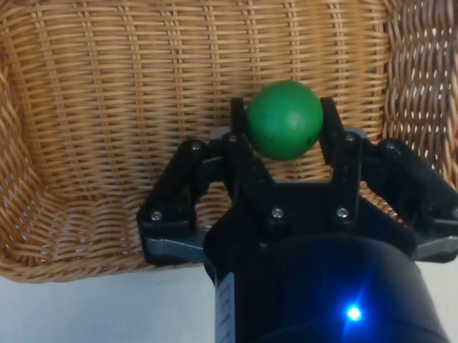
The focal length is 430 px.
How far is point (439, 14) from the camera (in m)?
0.243
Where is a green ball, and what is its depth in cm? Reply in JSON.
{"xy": [285, 112], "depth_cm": 20.0}
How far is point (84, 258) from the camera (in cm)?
26.9
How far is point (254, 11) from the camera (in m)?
0.267
